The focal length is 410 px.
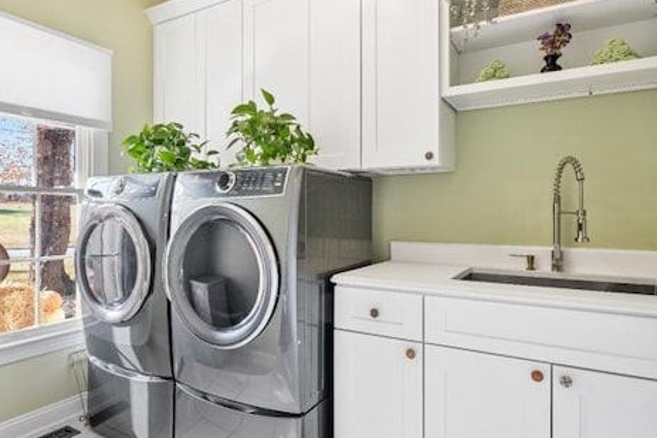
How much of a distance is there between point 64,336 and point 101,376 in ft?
1.39

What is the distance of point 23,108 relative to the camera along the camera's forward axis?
221cm

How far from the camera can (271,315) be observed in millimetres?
1623

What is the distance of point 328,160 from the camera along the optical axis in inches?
83.8

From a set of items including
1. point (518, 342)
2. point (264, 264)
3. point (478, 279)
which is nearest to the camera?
point (518, 342)

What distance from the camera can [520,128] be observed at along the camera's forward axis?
196 centimetres

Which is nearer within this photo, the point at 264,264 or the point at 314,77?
the point at 264,264

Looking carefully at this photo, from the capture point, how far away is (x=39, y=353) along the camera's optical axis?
2320mm

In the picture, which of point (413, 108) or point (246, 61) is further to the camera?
point (246, 61)

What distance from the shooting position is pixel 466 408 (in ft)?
4.78

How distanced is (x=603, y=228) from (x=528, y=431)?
0.98 meters

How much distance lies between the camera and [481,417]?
1426 millimetres

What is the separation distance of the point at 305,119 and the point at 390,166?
562 millimetres

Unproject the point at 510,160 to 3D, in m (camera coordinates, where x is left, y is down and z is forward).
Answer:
(-0.91, -0.29, 1.99)

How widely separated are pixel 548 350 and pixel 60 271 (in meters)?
2.60

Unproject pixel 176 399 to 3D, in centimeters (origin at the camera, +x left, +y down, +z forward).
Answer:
(70, 84, 193)

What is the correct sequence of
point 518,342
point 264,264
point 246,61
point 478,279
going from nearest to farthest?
point 518,342 < point 264,264 < point 478,279 < point 246,61

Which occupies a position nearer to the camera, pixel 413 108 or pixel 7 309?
pixel 413 108

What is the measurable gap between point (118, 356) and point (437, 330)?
5.27 feet

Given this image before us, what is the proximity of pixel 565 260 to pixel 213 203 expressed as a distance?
161 centimetres

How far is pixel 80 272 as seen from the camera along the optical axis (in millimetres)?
2227

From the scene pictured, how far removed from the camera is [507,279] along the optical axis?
1.88 meters

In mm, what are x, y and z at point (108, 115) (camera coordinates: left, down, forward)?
(1381, -654, 2626)
